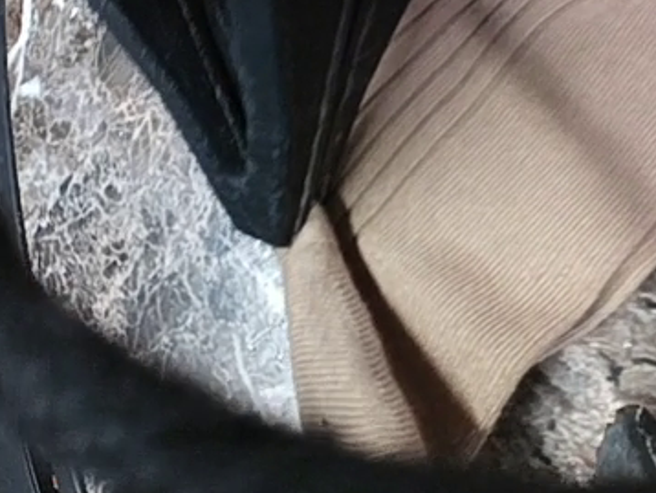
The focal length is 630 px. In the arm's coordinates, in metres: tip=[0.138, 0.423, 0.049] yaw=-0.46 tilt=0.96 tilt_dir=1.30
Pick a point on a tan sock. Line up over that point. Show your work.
Tan sock: pixel (585, 85)
Going straight down, the gripper lands at: (465, 411)
Gap right in the image ≈ 0.027 m
Gap up in the image ≈ 0.065 m
Image right, in the arm's axes = (cos(yaw), sin(yaw)) = (cos(-0.46), sin(-0.46)) = (0.896, -0.444)
Image up, in the arm's axes = (-sin(yaw), cos(yaw)) = (0.444, 0.896)
Move = gap right × image right + gap up × image up = 0.027 × (0.896, -0.444) + 0.065 × (0.444, 0.896) = (0.053, 0.046) m
Target = tip + move = (0.138, 0.423) + (0.053, 0.046) = (0.191, 0.469) m
Distance to move = √(0.053² + 0.046²) = 0.070 m
Lined up to begin with (within 0.02 m)? 0.070 ≥ 0.02, so no
